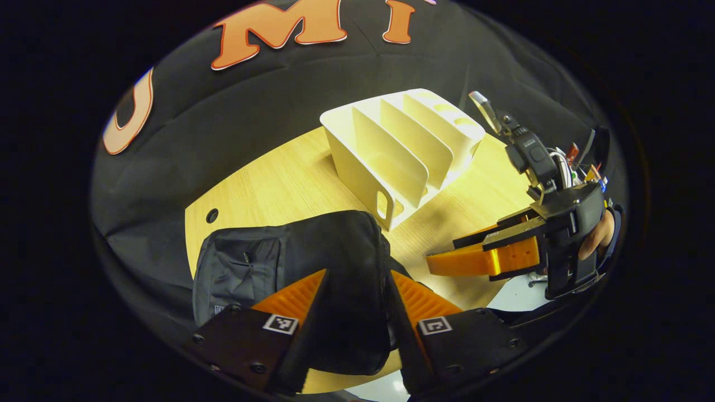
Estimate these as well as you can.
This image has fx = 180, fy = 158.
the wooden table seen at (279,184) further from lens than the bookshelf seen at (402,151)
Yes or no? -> yes
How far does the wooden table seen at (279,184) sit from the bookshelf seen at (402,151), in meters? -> 0.345 meters
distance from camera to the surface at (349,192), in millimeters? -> 433 millimeters
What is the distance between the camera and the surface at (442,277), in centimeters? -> 29.4 centimeters
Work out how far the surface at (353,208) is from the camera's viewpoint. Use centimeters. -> 40.4 centimeters
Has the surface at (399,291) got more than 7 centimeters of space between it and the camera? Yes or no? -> yes
